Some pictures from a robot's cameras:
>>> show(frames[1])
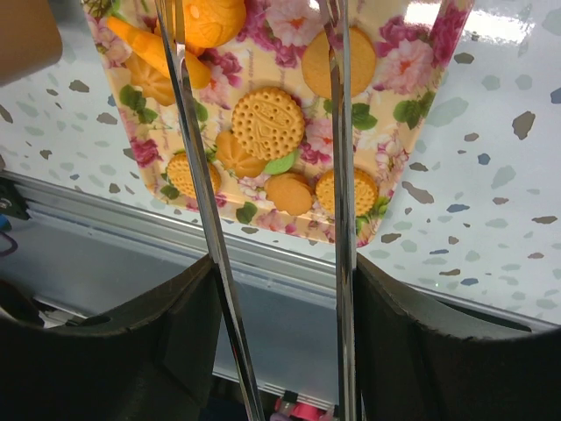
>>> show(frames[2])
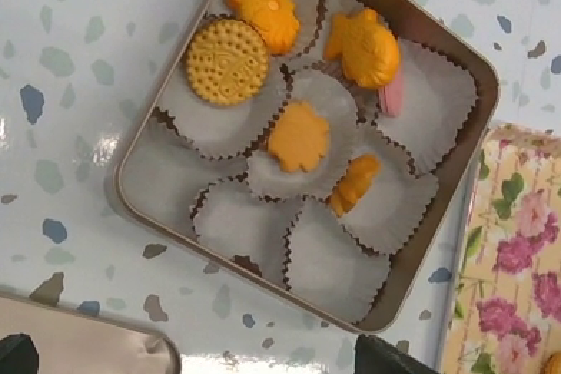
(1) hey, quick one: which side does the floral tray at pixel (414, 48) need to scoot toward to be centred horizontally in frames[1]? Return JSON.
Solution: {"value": "left"}
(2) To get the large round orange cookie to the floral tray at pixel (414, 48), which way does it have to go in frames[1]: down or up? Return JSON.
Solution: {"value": "up"}
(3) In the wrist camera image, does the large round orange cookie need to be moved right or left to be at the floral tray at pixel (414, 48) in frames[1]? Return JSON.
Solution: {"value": "right"}
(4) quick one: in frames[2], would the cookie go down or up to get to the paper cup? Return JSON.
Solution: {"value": "down"}
